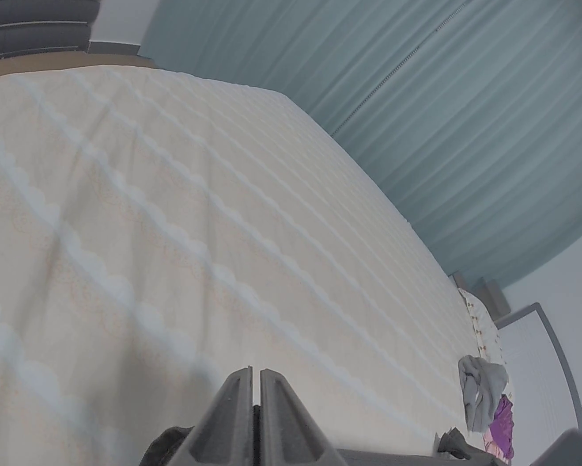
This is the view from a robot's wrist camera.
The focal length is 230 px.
Under 2 m from the camera, point (441, 103)? Answer yes or no.
=> yes
Under 0.5 m from the camera, point (282, 355)? Answer yes or no.
=> yes
Under 0.1 m from the camera, point (266, 246)? Answer yes or no.
=> no
